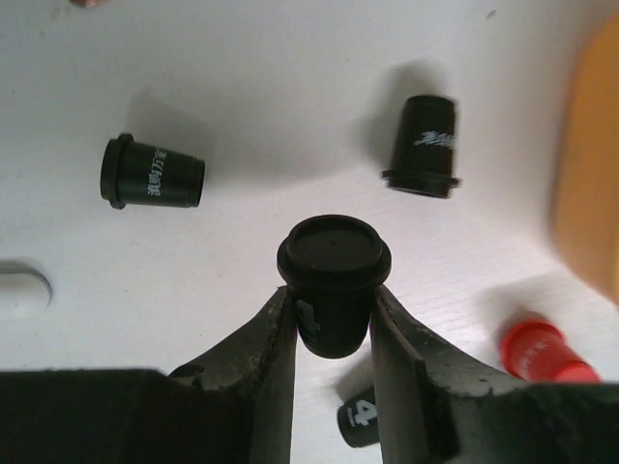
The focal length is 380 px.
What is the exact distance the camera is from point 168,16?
17.8 cm

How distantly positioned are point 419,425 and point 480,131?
15.8cm

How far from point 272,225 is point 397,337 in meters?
0.12

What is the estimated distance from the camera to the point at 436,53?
0.18 m

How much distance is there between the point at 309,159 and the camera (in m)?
0.19

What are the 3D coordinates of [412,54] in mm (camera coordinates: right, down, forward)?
(49, -85, 179)

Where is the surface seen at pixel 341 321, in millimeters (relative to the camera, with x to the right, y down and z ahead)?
(10, 29, 124)

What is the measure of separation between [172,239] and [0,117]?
10.5 centimetres

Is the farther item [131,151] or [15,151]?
[15,151]

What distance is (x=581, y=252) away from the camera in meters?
0.17

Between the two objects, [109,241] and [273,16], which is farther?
[109,241]

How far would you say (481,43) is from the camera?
0.582 feet

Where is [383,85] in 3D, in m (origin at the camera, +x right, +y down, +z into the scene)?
(0.036, -0.072, 0.183)

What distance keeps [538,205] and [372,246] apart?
0.12 meters

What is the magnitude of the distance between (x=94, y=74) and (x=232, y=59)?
2.74 inches

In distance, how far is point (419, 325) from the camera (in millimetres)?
100

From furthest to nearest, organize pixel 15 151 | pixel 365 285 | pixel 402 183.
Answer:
1. pixel 15 151
2. pixel 402 183
3. pixel 365 285

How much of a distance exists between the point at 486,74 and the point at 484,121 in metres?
0.02

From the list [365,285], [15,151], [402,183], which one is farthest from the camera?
[15,151]

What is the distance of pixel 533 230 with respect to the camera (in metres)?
0.20

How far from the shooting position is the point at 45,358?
227mm

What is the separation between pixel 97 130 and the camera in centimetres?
19.2

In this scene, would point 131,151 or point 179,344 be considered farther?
point 179,344
